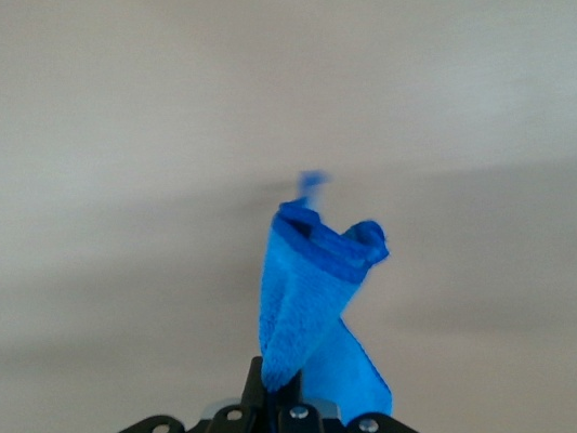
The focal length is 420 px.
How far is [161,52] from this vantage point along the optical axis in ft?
1.303

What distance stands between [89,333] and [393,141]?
382 millimetres

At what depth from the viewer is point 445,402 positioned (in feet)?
1.281

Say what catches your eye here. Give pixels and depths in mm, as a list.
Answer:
- towel (309, 290): 135 mm

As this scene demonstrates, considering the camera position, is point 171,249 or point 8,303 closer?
point 171,249

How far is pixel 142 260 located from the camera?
436mm

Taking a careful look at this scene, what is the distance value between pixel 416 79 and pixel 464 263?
166 mm

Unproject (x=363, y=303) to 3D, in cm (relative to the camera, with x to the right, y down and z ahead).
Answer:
(7.1, 8.2, 39.2)

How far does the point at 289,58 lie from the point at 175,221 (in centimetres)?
18.9

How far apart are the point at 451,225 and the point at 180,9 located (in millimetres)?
313

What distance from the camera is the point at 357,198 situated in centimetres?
37.7

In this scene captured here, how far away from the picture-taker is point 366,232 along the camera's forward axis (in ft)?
0.776

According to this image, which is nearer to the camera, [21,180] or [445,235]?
[445,235]

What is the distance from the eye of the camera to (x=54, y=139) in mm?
437

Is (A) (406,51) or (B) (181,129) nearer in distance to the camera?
(A) (406,51)

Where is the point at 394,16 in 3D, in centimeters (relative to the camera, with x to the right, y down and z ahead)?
(8.8, -16.6, 34.8)

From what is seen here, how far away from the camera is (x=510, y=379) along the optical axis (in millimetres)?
375

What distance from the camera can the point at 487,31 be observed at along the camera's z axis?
0.334 meters
